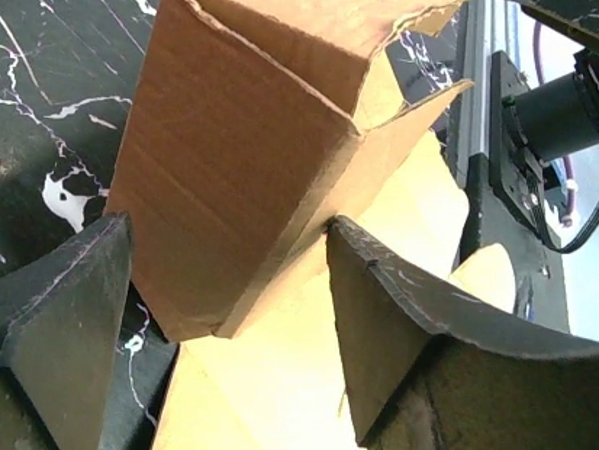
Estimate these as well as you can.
[request] To get my fingers lined up with the cardboard seen at (270,122), which way and how far do I move sideways? (Unit: inches)
[reply] Right by 0.4 in
